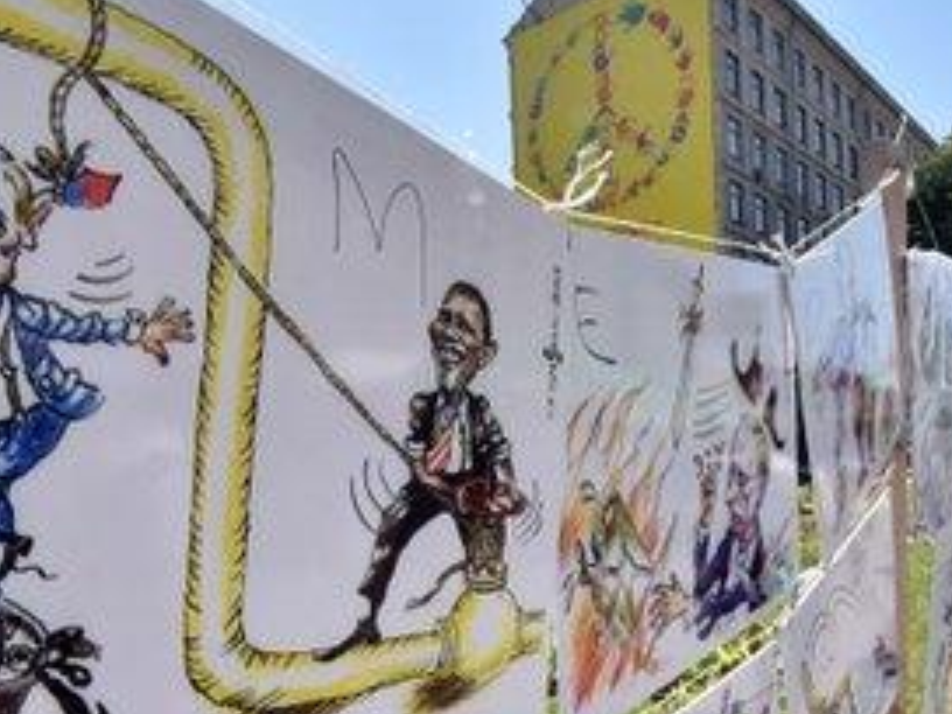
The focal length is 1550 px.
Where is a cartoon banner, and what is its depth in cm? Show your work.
Pixel: (666, 467)
Edge pixels: (638, 705), (687, 253)
Size in pixels = √((687 - 638)² + (705 - 253)²) = 455 px
True size ≈ 59.0 cm
Distance from the camera = focal length × true size / size in pixels = 1550 × 59.0 / 455 = 201.0 cm
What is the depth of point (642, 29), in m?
2.529
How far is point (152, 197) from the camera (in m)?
1.152
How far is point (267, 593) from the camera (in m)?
1.283
